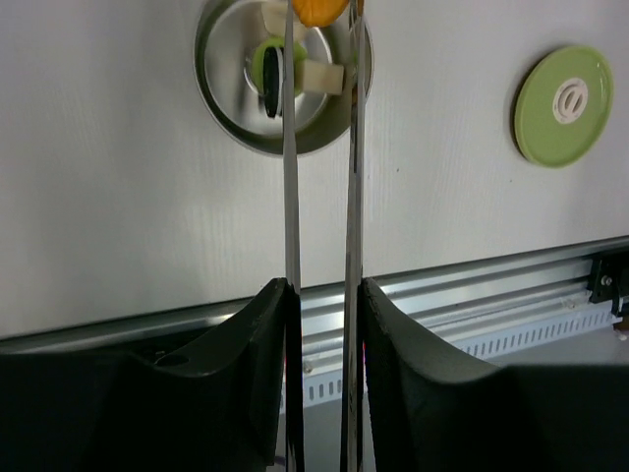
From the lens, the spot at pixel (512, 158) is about 39.2 cm away.
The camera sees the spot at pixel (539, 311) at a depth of 48.1 cm.
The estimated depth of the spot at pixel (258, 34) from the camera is 28.1 cm.
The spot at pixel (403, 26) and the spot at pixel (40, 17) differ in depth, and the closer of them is the spot at pixel (40, 17).
